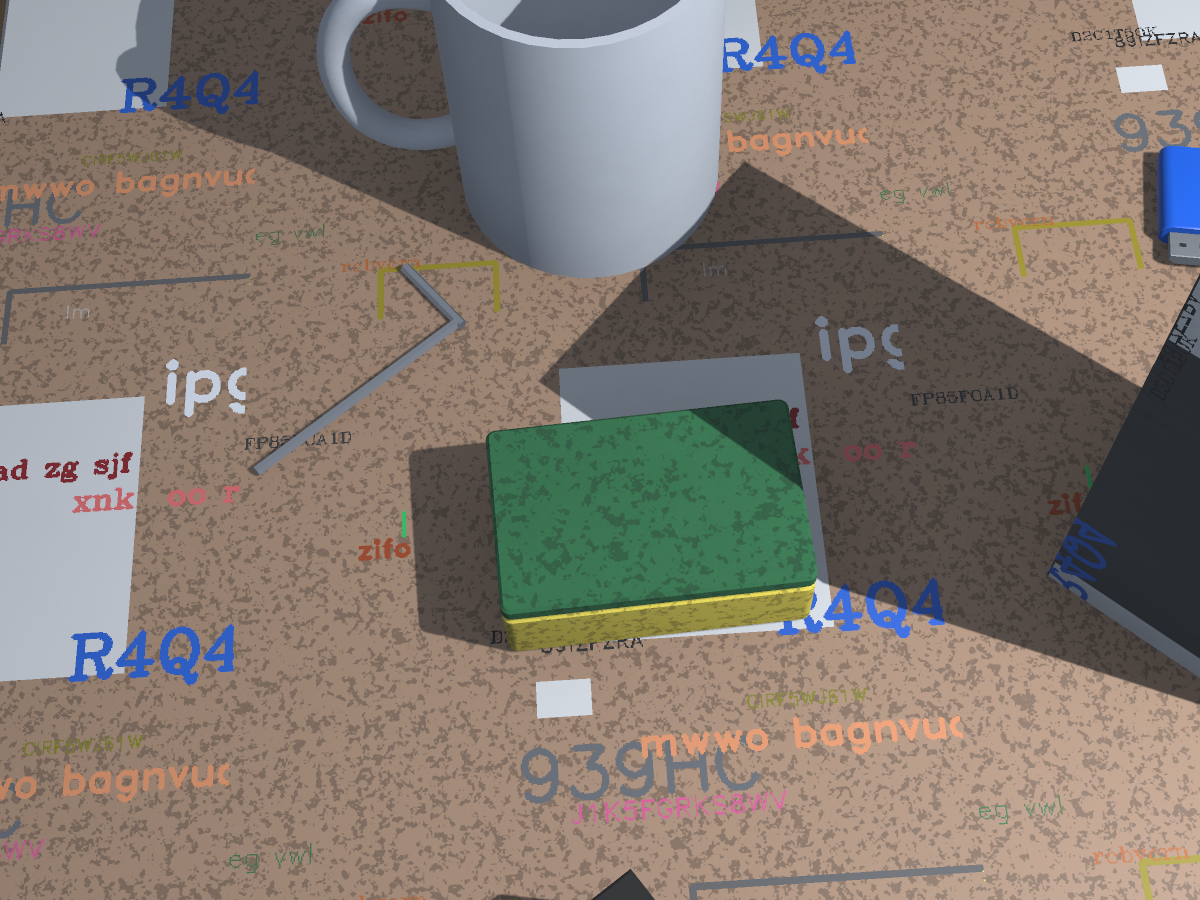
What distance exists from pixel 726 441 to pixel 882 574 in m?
0.062

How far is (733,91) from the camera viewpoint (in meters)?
0.579

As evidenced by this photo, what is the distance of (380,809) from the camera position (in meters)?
0.471

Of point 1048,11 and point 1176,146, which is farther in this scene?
point 1048,11

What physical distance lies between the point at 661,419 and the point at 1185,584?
0.486ft

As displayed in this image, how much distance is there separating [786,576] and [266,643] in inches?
5.97

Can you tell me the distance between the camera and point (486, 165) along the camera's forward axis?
1.684 ft

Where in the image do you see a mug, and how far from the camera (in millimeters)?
[563, 120], 475 millimeters

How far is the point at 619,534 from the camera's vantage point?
471 mm

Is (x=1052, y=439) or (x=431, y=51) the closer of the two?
(x=1052, y=439)

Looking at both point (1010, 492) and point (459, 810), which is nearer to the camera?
point (459, 810)

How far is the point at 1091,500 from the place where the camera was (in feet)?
1.467

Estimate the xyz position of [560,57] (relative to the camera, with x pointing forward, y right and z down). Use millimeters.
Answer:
(452, -10, -104)

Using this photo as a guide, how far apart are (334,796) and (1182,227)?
0.312 metres

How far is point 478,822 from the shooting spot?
1.536ft

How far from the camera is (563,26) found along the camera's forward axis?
560mm

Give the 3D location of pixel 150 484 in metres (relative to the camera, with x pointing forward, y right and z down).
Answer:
(0.519, -0.136, 0.010)

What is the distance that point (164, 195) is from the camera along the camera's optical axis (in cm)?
56.8
